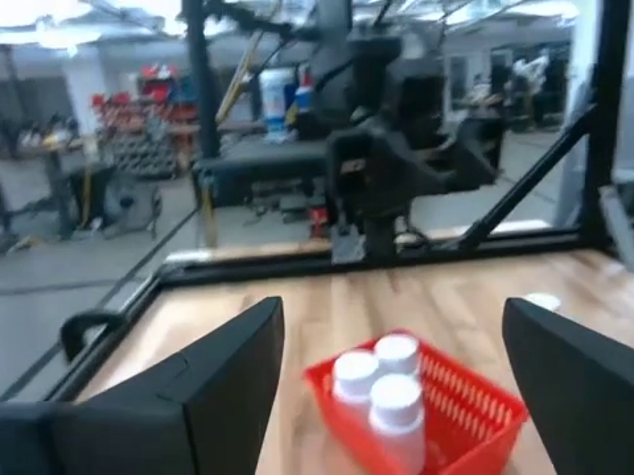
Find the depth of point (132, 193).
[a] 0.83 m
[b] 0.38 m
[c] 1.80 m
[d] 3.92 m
d

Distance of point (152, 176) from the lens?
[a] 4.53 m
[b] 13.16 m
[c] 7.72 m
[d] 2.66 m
a

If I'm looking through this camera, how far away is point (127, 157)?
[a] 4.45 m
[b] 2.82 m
a

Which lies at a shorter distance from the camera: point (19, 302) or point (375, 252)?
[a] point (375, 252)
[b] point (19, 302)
a

